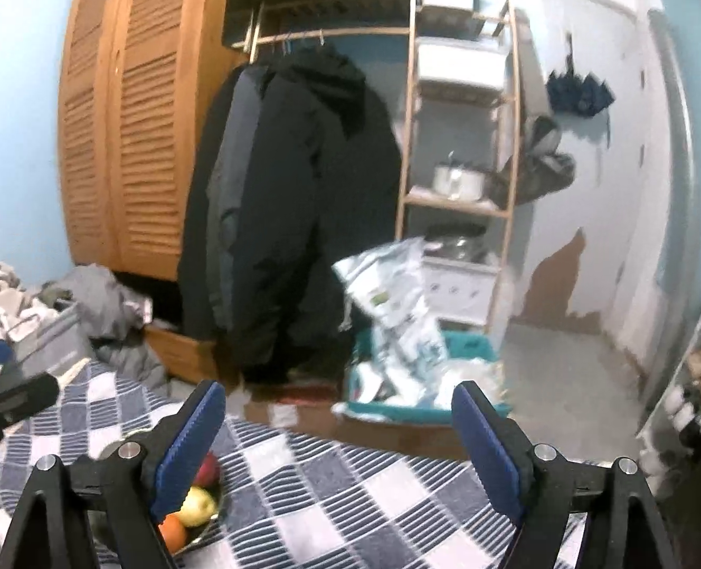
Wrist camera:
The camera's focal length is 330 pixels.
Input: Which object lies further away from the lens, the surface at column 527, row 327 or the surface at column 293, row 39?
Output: The surface at column 527, row 327
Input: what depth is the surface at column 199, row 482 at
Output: ~33.9 centimetres
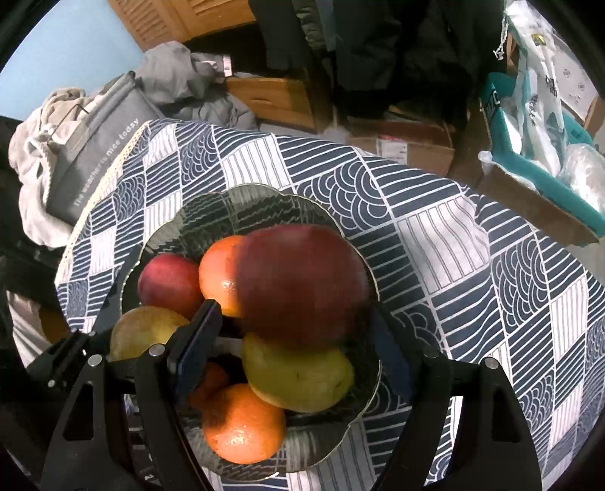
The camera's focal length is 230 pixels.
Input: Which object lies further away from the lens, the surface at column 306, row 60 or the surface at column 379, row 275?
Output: The surface at column 306, row 60
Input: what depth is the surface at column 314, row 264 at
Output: ~11.6 centimetres
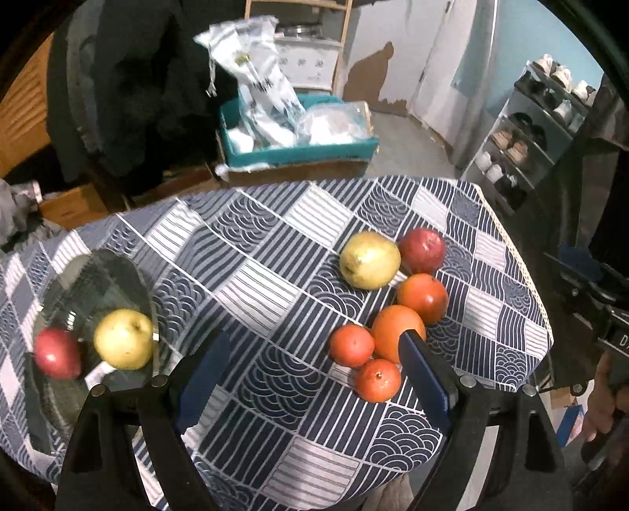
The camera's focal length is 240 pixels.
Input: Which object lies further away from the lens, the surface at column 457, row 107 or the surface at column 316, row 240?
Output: The surface at column 457, row 107
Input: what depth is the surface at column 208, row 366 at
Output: ~8.6 centimetres
